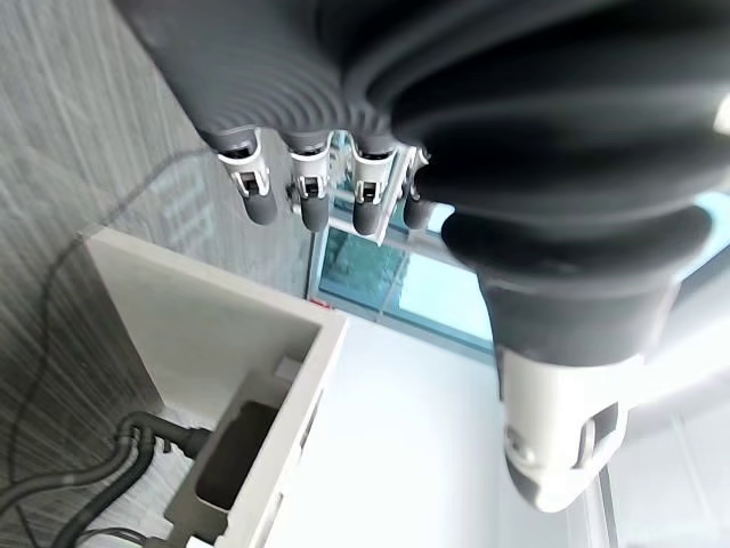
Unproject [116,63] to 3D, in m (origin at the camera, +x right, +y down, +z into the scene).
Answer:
(-0.462, -0.418, 0.636)

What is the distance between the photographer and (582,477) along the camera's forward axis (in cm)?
11.3

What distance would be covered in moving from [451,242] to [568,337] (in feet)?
0.085

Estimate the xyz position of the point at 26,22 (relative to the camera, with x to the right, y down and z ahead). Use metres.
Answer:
(-0.475, -0.374, 0.470)

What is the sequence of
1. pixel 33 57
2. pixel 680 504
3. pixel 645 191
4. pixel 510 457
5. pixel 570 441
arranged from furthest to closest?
pixel 680 504
pixel 33 57
pixel 510 457
pixel 570 441
pixel 645 191

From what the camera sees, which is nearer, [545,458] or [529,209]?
[529,209]

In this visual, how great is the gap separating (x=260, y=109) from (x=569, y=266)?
65 mm

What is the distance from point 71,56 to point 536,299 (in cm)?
79.7

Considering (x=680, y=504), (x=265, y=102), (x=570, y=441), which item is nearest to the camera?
(x=265, y=102)

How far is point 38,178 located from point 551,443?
787 mm

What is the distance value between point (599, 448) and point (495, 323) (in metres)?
0.055

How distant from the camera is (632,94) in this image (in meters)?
0.038

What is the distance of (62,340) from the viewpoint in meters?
0.758

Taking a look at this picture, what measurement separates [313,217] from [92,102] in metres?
0.644

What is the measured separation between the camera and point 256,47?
0.056 metres

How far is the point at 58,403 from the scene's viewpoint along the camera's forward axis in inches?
31.84

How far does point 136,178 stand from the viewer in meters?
0.775

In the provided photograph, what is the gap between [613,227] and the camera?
0.158 feet

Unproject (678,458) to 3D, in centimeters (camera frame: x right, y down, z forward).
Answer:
(181.5, 97.2, 211.4)

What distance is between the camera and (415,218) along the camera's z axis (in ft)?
0.513

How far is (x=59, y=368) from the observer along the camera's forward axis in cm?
77.8

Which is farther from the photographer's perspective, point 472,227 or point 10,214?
point 10,214

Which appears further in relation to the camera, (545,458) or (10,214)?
(10,214)
